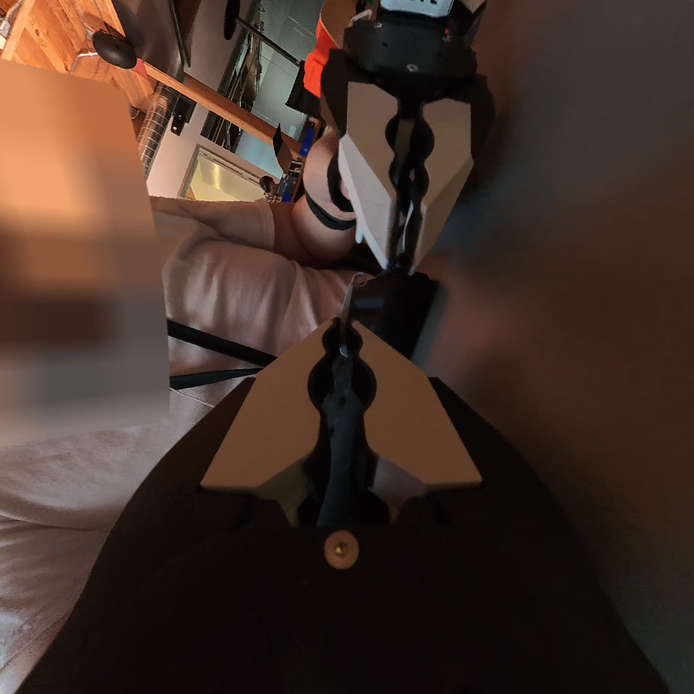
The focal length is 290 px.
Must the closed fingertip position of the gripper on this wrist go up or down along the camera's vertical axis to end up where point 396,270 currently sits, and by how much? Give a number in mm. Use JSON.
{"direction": "up", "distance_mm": 18}

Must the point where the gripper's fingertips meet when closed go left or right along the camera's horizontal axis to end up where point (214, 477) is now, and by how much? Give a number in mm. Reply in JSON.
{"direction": "left", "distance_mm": 28}

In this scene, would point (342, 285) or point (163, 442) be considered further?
point (342, 285)

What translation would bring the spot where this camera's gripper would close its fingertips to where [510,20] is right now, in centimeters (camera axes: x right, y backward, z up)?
(11.6, -5.0, 21.4)

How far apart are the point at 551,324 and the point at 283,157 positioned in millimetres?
3915

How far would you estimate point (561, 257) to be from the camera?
10.9 centimetres

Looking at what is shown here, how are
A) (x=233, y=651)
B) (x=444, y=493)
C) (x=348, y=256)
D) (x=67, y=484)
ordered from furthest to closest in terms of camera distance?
(x=348, y=256)
(x=67, y=484)
(x=444, y=493)
(x=233, y=651)

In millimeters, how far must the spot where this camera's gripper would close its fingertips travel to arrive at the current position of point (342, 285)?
204

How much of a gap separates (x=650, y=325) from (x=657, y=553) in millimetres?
55

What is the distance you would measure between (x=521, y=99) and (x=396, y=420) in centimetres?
19.8

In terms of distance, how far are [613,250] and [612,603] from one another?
0.097 metres

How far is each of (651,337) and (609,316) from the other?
1.3 centimetres

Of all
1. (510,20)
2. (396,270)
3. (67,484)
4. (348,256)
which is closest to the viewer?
(396,270)

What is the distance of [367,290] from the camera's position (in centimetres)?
22.1

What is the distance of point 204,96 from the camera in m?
3.802

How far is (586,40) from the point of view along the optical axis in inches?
5.27

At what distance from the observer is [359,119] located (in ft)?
0.437

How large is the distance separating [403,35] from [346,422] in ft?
0.721

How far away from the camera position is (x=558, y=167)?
0.408ft

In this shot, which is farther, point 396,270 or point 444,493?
point 396,270

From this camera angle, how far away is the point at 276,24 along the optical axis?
4435mm

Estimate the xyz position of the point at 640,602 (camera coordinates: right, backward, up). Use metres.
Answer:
(0.064, -0.064, -0.056)

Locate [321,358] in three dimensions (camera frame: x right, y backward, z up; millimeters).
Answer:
(-9, -104, -4)

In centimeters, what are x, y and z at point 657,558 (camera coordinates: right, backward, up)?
(6.8, -6.4, -4.6)

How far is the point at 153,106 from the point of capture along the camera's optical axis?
3919mm

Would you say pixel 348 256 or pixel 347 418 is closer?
pixel 347 418

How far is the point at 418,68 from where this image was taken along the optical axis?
149 mm
